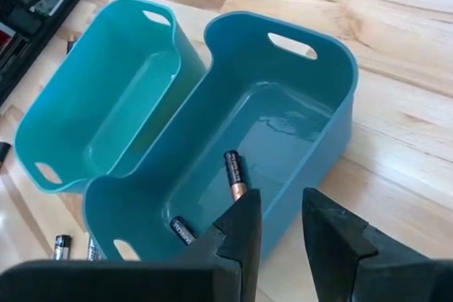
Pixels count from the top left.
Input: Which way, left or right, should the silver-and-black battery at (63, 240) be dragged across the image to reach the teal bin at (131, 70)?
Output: Right.
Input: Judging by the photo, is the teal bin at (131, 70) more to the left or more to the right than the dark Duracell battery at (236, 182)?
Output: Left.
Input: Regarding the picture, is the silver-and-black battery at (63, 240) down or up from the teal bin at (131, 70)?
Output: Down.
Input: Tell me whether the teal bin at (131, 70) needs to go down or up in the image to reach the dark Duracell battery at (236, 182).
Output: Down.
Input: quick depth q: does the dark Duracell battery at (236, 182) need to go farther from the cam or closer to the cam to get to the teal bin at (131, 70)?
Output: Farther.
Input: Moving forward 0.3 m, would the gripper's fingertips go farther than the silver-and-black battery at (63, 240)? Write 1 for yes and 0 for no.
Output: 1
